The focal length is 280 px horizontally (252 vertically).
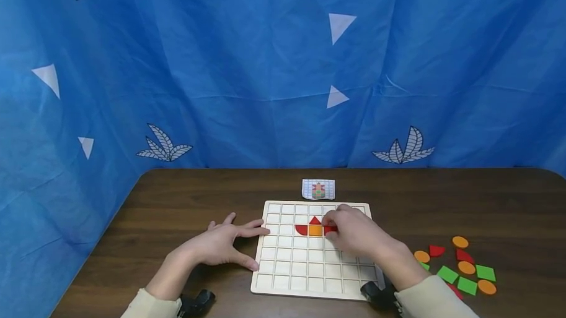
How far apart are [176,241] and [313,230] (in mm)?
277

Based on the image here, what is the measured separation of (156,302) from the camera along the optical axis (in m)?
0.38

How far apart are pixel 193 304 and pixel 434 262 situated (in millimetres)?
413

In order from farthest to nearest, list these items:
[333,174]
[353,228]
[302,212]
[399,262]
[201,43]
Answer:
1. [333,174]
2. [302,212]
3. [201,43]
4. [353,228]
5. [399,262]

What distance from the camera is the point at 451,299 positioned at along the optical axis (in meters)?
0.36

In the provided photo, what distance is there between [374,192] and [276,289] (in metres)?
0.32

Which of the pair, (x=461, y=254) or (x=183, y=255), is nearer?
(x=183, y=255)

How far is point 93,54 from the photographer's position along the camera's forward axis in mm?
525

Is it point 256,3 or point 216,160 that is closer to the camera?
point 256,3

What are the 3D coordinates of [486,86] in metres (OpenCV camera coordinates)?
(0.386, -0.152, 0.568)

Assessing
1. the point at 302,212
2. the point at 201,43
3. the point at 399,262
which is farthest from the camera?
the point at 302,212

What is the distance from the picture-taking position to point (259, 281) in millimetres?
482

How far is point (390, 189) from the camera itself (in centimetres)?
65.7

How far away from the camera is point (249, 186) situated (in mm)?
675

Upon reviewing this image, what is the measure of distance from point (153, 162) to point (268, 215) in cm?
36.6

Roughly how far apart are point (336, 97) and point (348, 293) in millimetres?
410

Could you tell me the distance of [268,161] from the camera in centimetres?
71.3

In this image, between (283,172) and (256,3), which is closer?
(256,3)

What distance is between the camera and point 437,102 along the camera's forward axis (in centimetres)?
58.8

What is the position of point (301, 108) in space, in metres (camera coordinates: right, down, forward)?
(0.038, -0.116, 0.600)

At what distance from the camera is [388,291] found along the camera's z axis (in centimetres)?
43.6

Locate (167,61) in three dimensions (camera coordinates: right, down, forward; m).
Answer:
(-0.219, -0.205, 0.540)

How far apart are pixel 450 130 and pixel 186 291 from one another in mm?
635
